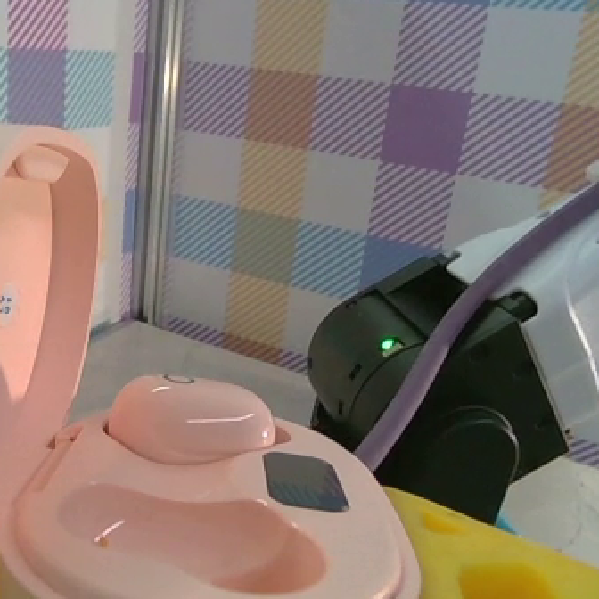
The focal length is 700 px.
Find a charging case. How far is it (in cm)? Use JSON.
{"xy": [245, 574], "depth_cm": 6.3}
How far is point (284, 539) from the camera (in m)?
0.07
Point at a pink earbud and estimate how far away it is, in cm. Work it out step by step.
Position in the image: (170, 418)
Endpoints: (109, 420), (273, 420)
Apparent size = 273 - 109 = 164 px
Actual size ~ 2.0 cm
Distance = focal length * actual size / apparent size = 700 * 2.0 / 164 = 8.5 cm
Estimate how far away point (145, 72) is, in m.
0.90
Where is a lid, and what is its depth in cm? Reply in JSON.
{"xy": [16, 213], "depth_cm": 8.6}
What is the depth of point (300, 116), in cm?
84.6
